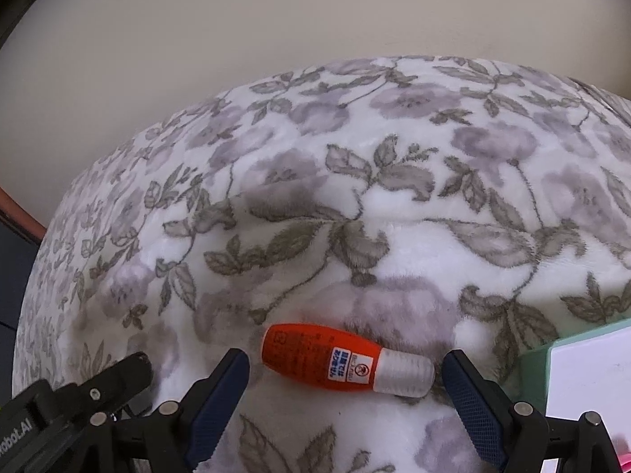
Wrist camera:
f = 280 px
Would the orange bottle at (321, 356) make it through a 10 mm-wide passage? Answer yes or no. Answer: No
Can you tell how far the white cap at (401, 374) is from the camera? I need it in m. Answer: It's roughly 0.104 m from the lens.
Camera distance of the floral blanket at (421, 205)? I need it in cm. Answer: The depth is 14.8 cm.
